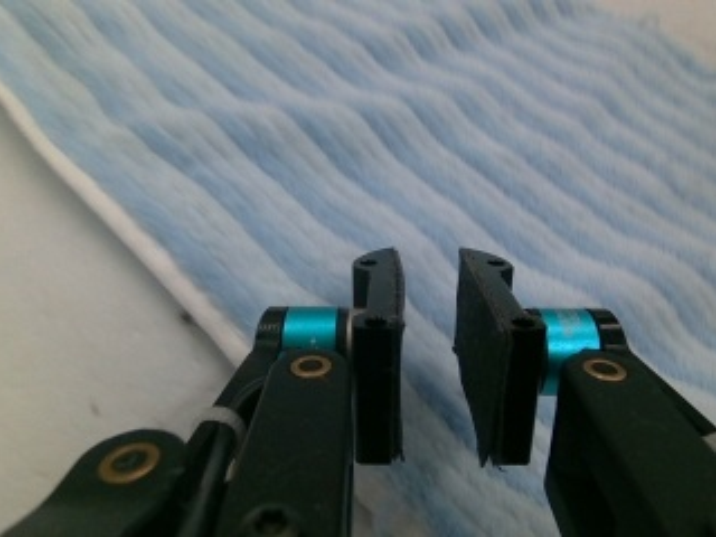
Q: How far does the camera sit from the spot at pixel (571, 502)? Give it in inches. Number only.
A: 2.6
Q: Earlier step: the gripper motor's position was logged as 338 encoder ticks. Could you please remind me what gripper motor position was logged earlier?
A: 338 encoder ticks
Q: How do the spot at pixel (83, 175) and the towel at (410, 135) compare, which is closer to the camera?
A: spot at pixel (83, 175)
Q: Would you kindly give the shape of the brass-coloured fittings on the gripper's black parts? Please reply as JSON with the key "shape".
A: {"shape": "ring"}
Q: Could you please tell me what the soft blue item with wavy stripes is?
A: It looks like a striped towel or similar piece of plush fabric.
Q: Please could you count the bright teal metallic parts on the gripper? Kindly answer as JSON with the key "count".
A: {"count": 2}
